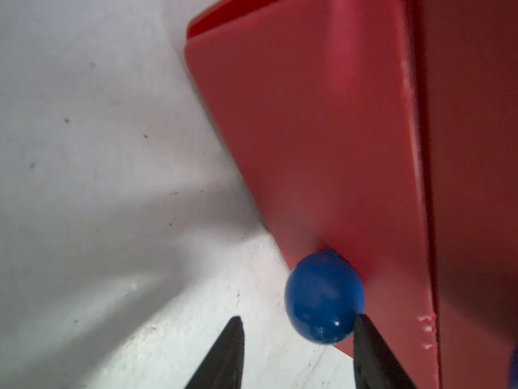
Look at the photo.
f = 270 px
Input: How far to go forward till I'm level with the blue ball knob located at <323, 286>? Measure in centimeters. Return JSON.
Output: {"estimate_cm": 0.6}
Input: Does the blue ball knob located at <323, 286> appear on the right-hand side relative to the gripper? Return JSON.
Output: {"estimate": true}
